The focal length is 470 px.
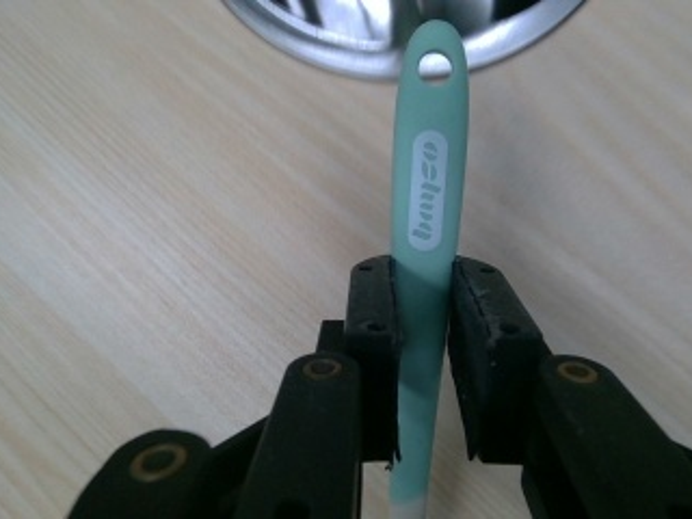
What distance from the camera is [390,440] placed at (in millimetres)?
76

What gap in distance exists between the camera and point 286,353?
147 mm

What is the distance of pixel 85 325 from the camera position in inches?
6.05

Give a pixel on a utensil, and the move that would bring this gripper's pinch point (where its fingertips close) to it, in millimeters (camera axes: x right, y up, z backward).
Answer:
(427, 206), offset (0, 19, 22)

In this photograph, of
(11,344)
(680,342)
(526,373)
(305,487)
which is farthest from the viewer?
(11,344)

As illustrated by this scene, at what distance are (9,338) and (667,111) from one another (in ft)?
0.717

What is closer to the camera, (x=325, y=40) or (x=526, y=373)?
(x=526, y=373)

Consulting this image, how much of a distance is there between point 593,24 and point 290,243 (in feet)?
0.381

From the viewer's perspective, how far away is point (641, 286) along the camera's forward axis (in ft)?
0.447

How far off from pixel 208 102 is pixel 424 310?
10.3cm

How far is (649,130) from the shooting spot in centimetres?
13.8

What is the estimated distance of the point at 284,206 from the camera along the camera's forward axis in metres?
0.149

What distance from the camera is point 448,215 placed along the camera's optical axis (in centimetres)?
9.0

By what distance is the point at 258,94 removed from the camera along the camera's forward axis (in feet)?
0.495

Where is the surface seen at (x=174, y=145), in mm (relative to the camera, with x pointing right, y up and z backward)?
(-55, 36, -153)

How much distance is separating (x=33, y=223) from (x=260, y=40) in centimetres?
9.4

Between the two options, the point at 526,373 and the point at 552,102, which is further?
the point at 552,102

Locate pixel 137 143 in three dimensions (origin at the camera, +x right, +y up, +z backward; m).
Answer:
(-0.067, 0.037, -0.154)
